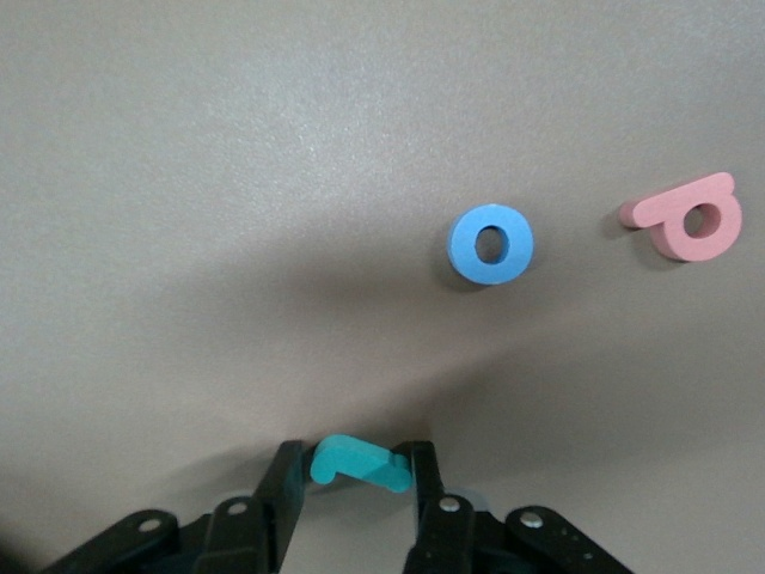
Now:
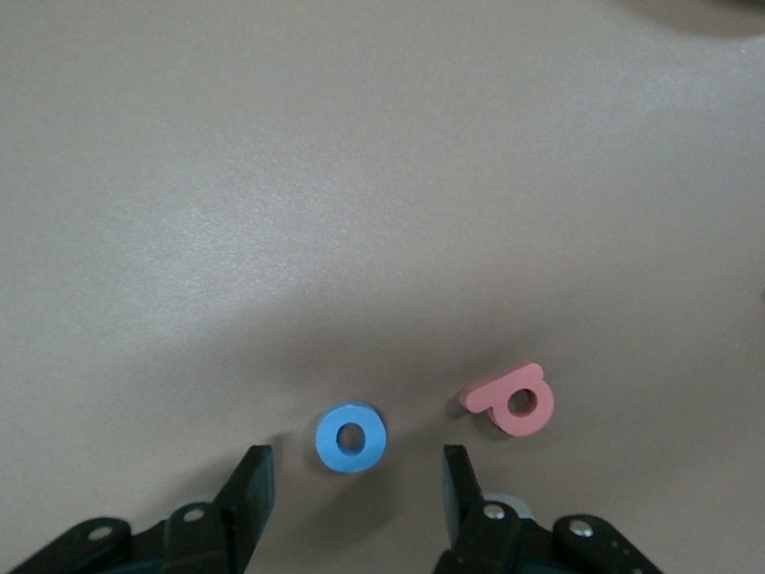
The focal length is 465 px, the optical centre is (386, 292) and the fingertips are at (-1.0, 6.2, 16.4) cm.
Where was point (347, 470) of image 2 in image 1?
[485, 282]
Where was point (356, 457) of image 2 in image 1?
[497, 267]
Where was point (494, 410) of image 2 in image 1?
[666, 227]
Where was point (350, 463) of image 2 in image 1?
[490, 273]
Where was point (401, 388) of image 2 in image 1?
[550, 196]
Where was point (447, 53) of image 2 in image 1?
out of view
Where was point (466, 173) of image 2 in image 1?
out of view
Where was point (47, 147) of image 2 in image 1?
out of view
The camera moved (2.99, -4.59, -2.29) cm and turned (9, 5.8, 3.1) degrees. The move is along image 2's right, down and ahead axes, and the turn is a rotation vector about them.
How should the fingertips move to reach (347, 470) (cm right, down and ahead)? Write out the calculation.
In image 1: (485, 282)
Lens distortion: small
Corrected for the turn = (485, 282) rotated by (-9, -5.8, -3.1) degrees = (438, 351)
Disparity in y = 351 - 470 = -119 px
Pixels from centre = 351 - 292 = 59 px
Depth = (focal length * move down - pixels from centre * move ahead) / disparity = (465 * (-4.59) - 59 * (-2.29)) / (-119) = (-2134.35 - (-135.11)) / (-119) = -1999.24 / (-119) = 16.8 cm
Right of the camera = (x - centre x) * depth / focal length = (347 - 386) * 16.8 / 465 = -1.4 cm
Down from the camera = (y - centre y) * depth / focal length = (470 - 292) * 16.8 / 465 = 6.4 cm
Offset = (right, down, depth) - fingertips = (-1.4, 6.4, 16.8) - (-1.0, 6.2, 16.4) = (-0.4, 0.2, 0.4) cm
Between the fingers? yes
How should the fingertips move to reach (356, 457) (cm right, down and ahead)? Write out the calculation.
In image 1: (497, 267)
Lens distortion: small
Corrected for the turn = (497, 267) rotated by (-9, -5.8, -3.1) degrees = (449, 335)
Disparity in y = 335 - 457 = -122 px
Pixels from centre = 335 - 292 = 43 px
Depth = (focal length * move down - pixels from centre * move ahead) / disparity = (465 * (-4.59) - 43 * (-2.29)) / (-122) = (-2134.35 - (-98.47)) / (-122) = -2035.88 / (-122) = 16.7 cm
Right of the camera = (x - centre x) * depth / focal length = (356 - 386) * 16.7 / 465 = -1.1 cm
Down from the camera = (y - centre y) * depth / focal length = (457 - 292) * 16.7 / 465 = 5.9 cm
Offset = (right, down, depth) - fingertips = (-1.1, 5.9, 16.7) - (-1.0, 6.2, 16.4) = (-0.1, -0.3, 0.3) cm
Between the fingers? yes
